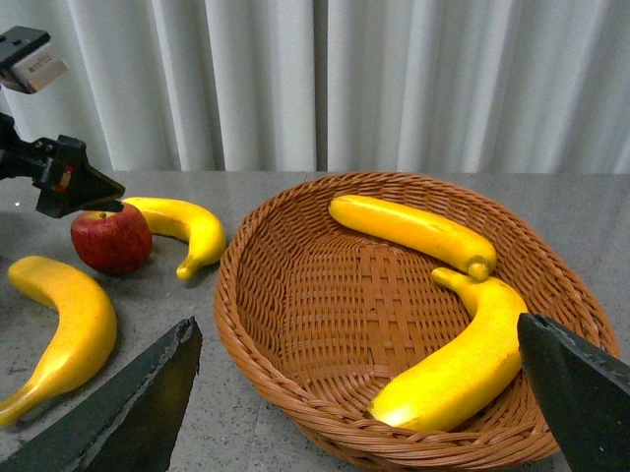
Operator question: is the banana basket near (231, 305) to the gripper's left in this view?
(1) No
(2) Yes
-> 2
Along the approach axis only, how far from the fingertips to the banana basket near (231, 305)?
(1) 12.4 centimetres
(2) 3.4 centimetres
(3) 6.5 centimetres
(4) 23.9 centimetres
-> 1
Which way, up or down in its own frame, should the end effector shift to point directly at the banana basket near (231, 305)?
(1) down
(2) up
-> 1
